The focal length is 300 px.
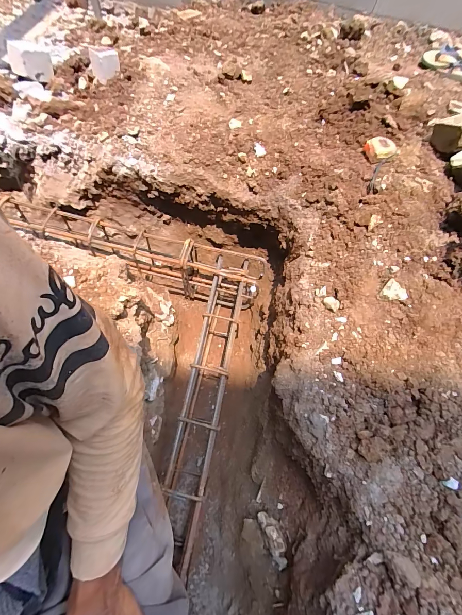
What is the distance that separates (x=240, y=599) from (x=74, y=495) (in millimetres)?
646

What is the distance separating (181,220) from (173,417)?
711 mm

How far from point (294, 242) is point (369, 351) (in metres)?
0.390

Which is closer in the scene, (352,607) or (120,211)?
(352,607)

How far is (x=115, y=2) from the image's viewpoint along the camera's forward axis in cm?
164.4

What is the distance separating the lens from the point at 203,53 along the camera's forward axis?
4.124ft

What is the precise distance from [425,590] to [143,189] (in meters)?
1.173

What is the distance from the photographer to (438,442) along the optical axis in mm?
560

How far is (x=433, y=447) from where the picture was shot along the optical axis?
556 mm

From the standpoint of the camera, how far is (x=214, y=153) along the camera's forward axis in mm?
938

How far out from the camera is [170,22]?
137.5 cm

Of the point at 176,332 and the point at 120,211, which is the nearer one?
the point at 176,332

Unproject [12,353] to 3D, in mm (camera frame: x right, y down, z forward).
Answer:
(-125, 26, 169)

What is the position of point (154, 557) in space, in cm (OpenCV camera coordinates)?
(-10.4, 34.0, 40.4)

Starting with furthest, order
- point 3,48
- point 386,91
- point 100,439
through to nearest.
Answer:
point 3,48 > point 386,91 > point 100,439

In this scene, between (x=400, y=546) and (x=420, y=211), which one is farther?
(x=420, y=211)

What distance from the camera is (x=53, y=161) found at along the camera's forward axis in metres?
1.048

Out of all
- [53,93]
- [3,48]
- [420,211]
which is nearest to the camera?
[420,211]

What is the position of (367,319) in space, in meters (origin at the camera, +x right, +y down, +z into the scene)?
(0.304, 0.026, 0.662)

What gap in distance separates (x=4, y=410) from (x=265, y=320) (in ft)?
2.775

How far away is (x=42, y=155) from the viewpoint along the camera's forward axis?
1.041 metres

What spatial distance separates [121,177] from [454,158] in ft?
3.305

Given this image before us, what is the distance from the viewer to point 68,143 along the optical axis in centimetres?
99.3
